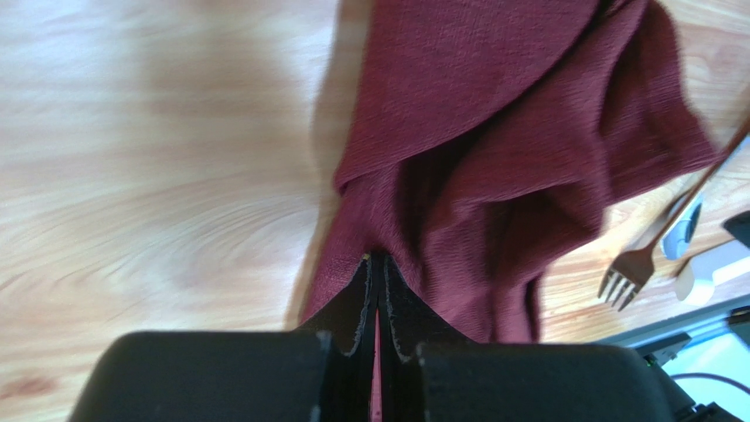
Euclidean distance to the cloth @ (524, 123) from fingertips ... 3.0in
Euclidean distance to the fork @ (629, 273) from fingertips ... 8.3in
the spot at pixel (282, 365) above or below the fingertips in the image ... below
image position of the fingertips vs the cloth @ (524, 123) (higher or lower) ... lower
